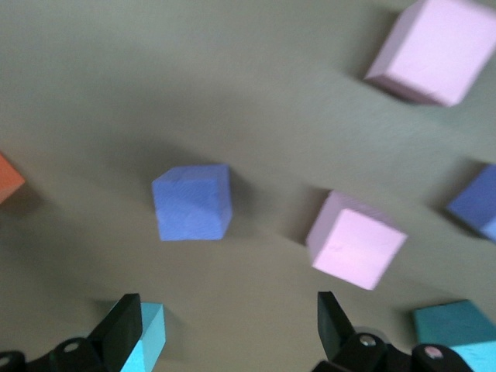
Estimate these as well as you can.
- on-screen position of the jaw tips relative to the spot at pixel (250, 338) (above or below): Above.
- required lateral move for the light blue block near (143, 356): Left.
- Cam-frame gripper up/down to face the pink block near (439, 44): Up.
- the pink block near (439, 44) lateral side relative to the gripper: Right.
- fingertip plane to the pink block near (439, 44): 6.9 cm.
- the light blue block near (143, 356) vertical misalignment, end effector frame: 13.9 cm down.
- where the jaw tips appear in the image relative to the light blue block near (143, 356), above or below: Above.
